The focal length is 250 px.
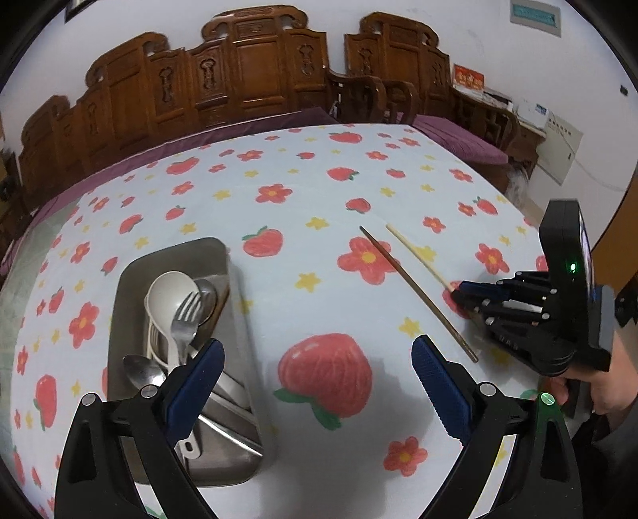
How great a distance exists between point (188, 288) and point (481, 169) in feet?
3.79

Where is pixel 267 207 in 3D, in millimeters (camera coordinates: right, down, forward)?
(-73, -91, 334)

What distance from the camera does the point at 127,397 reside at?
0.451ft

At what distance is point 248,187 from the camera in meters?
0.37

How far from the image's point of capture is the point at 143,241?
0.974ft

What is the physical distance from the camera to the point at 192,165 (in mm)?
446

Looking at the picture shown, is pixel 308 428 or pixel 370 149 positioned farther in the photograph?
pixel 370 149

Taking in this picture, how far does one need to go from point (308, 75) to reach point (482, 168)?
936 mm

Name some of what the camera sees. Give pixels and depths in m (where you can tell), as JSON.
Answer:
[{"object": "metal tray", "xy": [239, 303]}, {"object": "steel fork", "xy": [184, 323], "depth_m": 0.183}, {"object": "red card", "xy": [467, 78]}, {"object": "cream plastic spoon", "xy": [170, 300], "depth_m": 0.200}, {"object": "steel spoon", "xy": [142, 371], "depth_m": 0.150}]

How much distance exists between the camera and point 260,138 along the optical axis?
1.703 ft

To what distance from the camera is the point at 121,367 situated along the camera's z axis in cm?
14.8

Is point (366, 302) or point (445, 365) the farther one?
point (366, 302)

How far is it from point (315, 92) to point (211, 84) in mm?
523

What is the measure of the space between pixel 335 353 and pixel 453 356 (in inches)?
4.47

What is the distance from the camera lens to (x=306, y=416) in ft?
0.56

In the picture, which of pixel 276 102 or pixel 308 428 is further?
pixel 276 102

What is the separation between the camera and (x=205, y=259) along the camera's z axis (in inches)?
9.11

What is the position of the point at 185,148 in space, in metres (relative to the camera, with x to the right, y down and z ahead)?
(-0.551, -0.508, 0.811)
